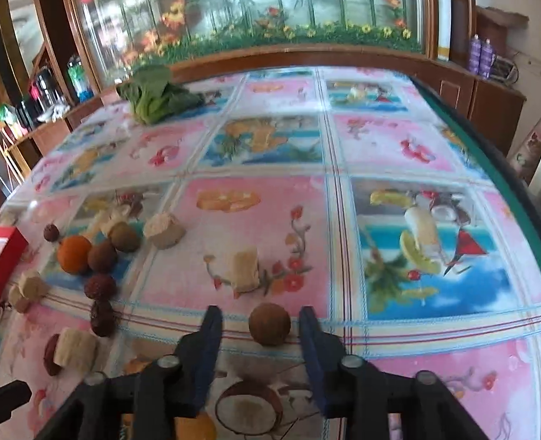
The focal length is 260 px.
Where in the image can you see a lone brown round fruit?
(270,324)

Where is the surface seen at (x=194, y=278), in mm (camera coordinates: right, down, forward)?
(-49, 37, 157)

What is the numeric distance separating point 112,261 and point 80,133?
49.3 centimetres

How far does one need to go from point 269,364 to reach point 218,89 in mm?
468

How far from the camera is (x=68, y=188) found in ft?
0.920

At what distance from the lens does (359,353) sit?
0.113m

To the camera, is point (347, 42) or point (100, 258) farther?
point (347, 42)

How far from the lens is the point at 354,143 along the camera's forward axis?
0.840 ft

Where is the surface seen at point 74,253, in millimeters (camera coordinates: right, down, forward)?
(-149, 21, 153)

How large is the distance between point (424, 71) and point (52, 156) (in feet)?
4.813

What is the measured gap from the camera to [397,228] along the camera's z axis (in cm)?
16.9

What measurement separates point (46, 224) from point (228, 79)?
1.379 ft

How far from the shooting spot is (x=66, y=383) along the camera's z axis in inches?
4.04

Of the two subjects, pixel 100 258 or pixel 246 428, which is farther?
pixel 100 258

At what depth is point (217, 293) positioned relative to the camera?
14.8cm

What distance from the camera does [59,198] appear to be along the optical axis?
0.267m

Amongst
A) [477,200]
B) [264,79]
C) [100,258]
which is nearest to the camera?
[100,258]

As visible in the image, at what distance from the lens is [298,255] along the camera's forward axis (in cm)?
16.2
